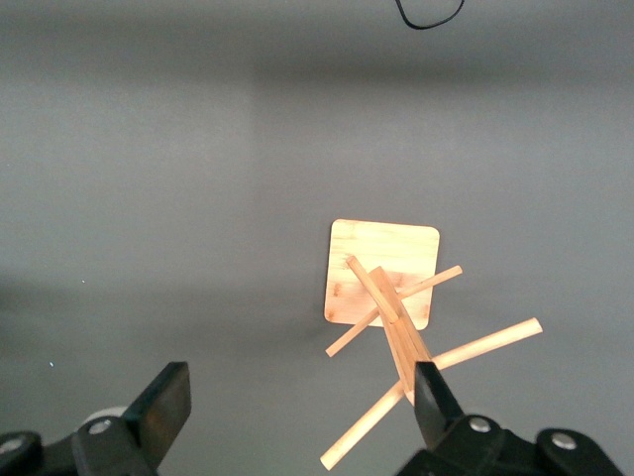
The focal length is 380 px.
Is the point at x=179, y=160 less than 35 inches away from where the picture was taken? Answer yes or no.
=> yes
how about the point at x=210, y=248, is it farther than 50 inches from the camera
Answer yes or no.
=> no
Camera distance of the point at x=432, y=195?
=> approx. 22.9 inches
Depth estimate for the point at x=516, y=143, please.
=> approx. 22.3 inches
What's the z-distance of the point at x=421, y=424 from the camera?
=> approx. 5.3 inches
